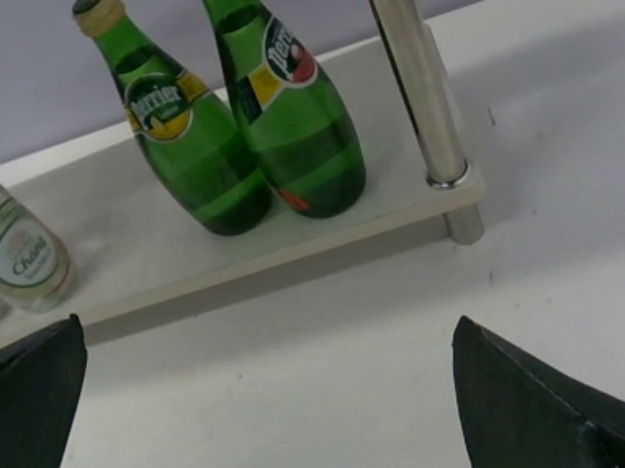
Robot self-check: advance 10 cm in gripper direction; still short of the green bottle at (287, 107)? yes
